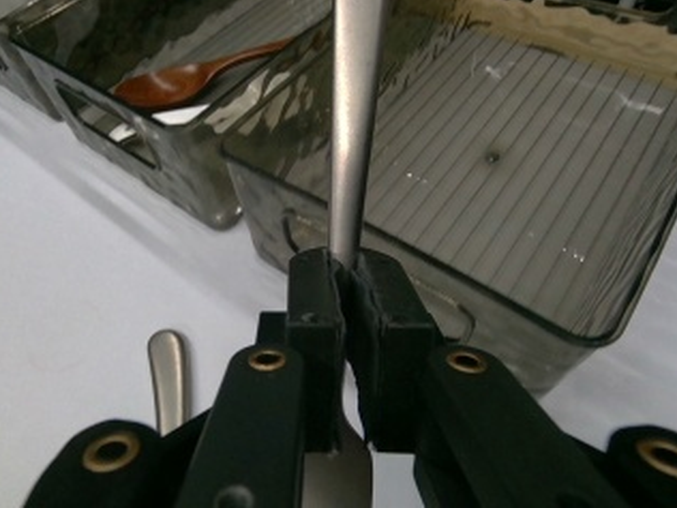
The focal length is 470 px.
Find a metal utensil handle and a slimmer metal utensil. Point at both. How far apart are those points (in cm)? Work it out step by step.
Metal utensil handle: at (348, 138), depth ≈ 8.4 cm
Slimmer metal utensil: at (168, 363), depth ≈ 21.7 cm
Offset in the image plane ≈ 10.0 cm
Depth offset = 21.7 − 8.4 = 13.3 cm
Straight-line distance = √(offset in the image plane² + depth offset²) = √(10.0² + 13.3²) = 16.6 cm
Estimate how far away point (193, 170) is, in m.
0.224
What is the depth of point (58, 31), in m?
0.301
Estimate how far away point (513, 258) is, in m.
0.231
